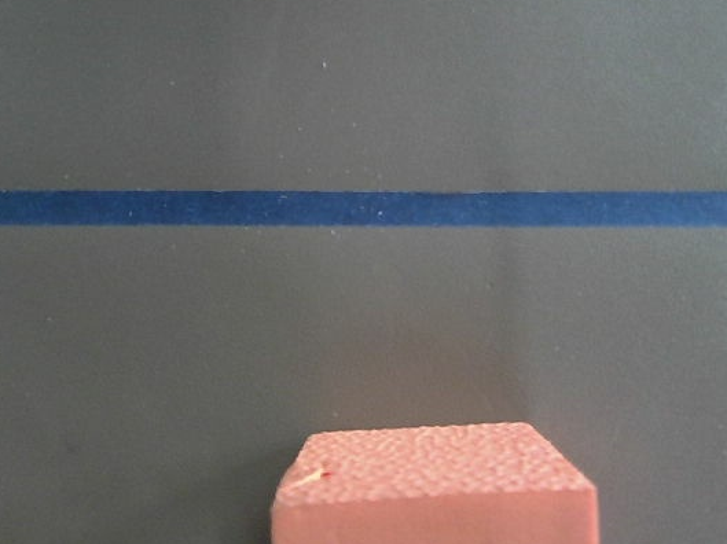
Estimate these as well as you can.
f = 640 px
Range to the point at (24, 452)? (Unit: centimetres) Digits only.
18.1
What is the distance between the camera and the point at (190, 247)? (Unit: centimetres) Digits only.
18.2
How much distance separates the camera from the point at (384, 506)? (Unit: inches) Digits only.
4.7
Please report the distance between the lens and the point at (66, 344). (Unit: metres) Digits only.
0.182
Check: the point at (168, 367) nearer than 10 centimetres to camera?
Nope
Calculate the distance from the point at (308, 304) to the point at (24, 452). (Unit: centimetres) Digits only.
8.9
